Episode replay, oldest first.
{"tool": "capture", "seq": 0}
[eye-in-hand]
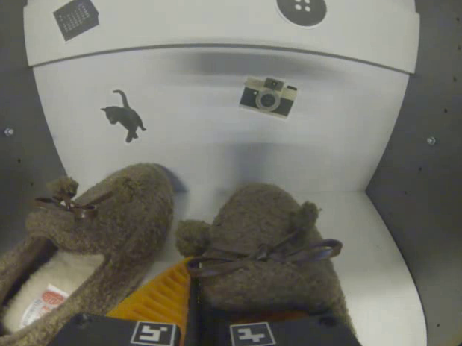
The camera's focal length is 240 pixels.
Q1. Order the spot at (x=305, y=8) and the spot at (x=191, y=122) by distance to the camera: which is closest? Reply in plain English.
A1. Of the spot at (x=191, y=122) and the spot at (x=305, y=8), the one nearer the lens is the spot at (x=305, y=8).

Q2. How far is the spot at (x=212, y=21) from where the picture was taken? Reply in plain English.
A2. From the lens, the spot at (x=212, y=21) is about 0.127 m away.

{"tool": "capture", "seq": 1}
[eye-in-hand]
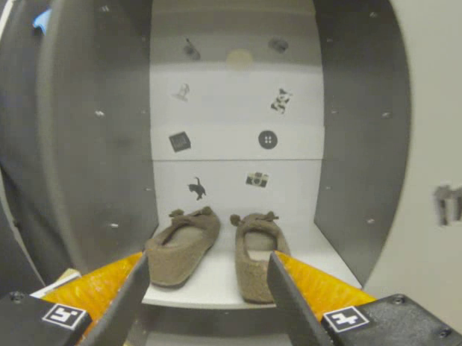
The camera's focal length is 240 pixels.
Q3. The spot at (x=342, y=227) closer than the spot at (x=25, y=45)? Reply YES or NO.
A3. YES.

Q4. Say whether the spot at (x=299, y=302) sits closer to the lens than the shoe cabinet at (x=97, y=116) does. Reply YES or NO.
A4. YES.

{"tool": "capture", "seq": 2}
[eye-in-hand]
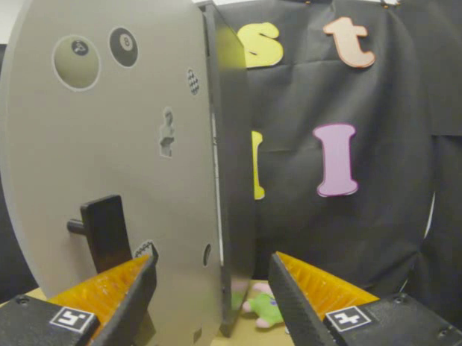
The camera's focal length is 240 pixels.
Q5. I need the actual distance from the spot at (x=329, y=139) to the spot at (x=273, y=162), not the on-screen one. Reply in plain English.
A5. The distance of the spot at (x=329, y=139) from the spot at (x=273, y=162) is about 0.213 m.

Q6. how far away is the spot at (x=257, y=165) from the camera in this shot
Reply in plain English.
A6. From the lens, the spot at (x=257, y=165) is about 0.828 m away.

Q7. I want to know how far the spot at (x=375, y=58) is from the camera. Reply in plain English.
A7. The camera is separated from the spot at (x=375, y=58) by 0.652 m.

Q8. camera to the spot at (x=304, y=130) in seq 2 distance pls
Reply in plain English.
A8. The spot at (x=304, y=130) in seq 2 sits 0.770 m from the camera.

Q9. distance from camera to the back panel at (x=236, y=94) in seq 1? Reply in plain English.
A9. The distance between the lens and the back panel at (x=236, y=94) in seq 1 is 0.426 m.

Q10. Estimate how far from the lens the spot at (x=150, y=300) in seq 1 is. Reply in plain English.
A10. The spot at (x=150, y=300) in seq 1 has a depth from the camera of 0.256 m.

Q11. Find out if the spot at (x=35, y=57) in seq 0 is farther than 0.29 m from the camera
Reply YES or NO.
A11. NO.

